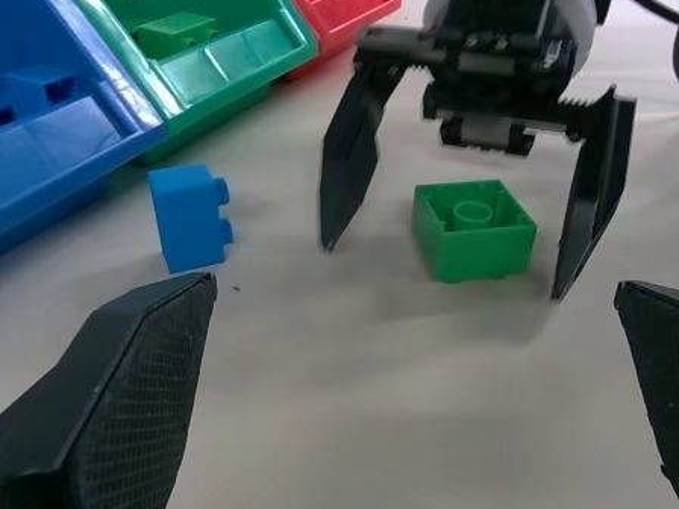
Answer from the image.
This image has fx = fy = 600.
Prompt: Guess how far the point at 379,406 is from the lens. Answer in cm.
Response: 15.7 centimeters

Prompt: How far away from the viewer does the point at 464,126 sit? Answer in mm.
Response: 219 millimeters

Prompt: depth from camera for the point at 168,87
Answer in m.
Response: 0.235 meters

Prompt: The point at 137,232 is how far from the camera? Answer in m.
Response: 0.227 meters

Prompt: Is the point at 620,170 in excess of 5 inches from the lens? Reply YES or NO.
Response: YES

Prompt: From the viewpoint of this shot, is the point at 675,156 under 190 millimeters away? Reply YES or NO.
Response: NO

